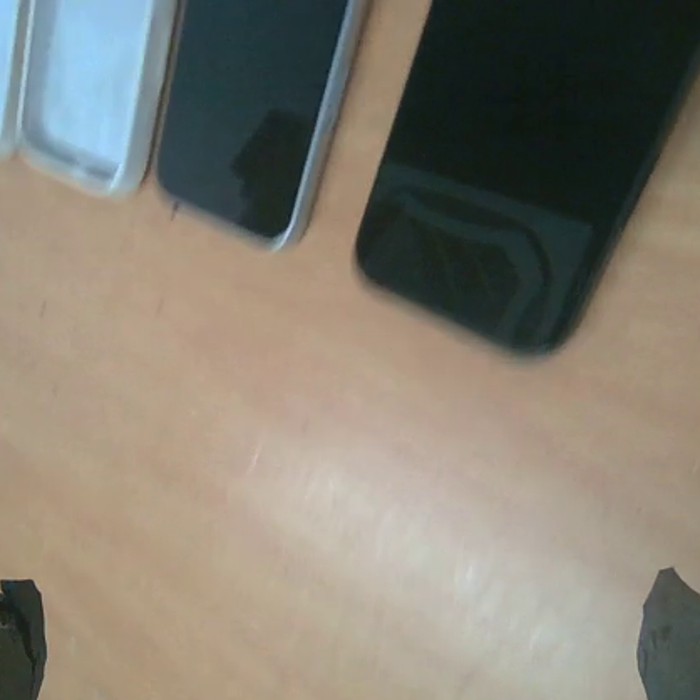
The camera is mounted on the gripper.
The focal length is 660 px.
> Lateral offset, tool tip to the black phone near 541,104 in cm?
right: 5cm
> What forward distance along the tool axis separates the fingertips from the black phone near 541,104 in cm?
11cm
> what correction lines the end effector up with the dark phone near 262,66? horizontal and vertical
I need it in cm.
left: 3cm, then up: 8cm
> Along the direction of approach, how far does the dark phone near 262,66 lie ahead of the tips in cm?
16cm
